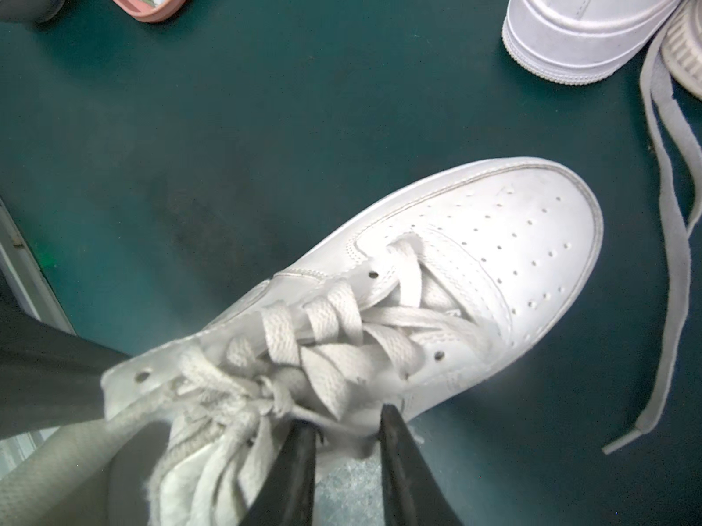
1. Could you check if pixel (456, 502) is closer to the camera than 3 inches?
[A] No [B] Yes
A
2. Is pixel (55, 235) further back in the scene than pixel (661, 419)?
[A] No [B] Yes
B
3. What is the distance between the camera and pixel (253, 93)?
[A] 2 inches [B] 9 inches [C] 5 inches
B
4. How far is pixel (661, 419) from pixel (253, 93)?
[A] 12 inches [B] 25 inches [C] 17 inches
A
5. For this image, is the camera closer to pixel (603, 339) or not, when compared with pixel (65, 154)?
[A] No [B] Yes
B
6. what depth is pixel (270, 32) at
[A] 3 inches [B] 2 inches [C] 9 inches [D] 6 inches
C
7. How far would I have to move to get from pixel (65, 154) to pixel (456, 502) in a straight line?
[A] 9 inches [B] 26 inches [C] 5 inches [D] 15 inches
D
